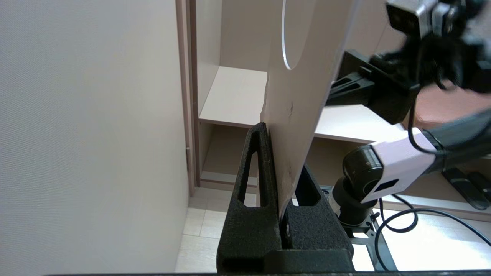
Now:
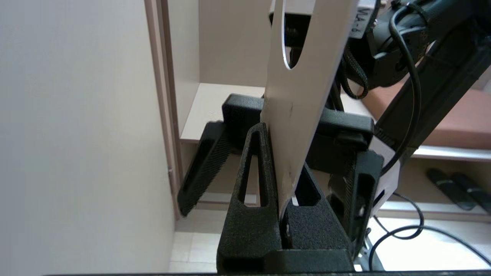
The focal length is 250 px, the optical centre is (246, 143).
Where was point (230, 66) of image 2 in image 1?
[251, 49]
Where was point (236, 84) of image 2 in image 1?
[255, 68]
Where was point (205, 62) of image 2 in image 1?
[226, 44]
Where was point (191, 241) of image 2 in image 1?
[203, 217]
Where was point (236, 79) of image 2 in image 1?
[256, 63]
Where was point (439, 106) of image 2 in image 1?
moved
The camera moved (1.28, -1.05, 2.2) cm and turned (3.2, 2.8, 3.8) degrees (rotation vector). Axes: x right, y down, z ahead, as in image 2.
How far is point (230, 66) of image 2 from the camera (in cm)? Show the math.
Match in image 1: (251, 49)
Lens distortion: small
Without the rotation = (251, 49) rotated by (-3.2, -2.8, -3.8) degrees = (233, 65)
Shift in x = 233 - 230 = 3 px, too small to triangulate
Depth ~ 134.4 cm
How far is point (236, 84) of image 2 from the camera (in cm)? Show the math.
Match in image 1: (255, 68)
Lens distortion: small
Without the rotation = (255, 68) rotated by (-3.2, -2.8, -3.8) degrees = (238, 83)
Shift in x = 238 - 236 = 2 px, too small to triangulate
Depth ~ 140.1 cm
